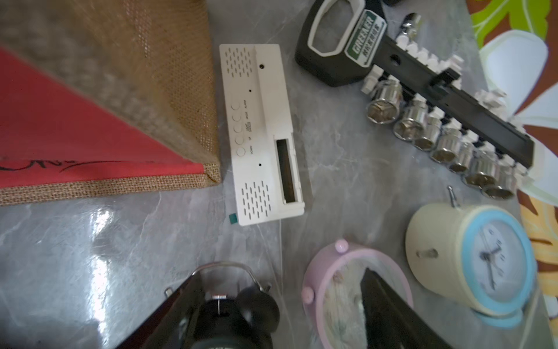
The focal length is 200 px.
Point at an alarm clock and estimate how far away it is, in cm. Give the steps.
Position in the image: (468, 245)
Edges: (449, 298), (502, 208)
Span in the image = √((502 - 449)² + (298 - 208)²) = 104 px
Physical span ≈ 8.3 cm
Depth = focal length · physical span / span in the image = 200 · 8.3 / 104 = 16.0 cm
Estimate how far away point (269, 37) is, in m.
0.213
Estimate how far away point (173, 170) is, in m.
0.168
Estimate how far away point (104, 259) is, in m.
0.155
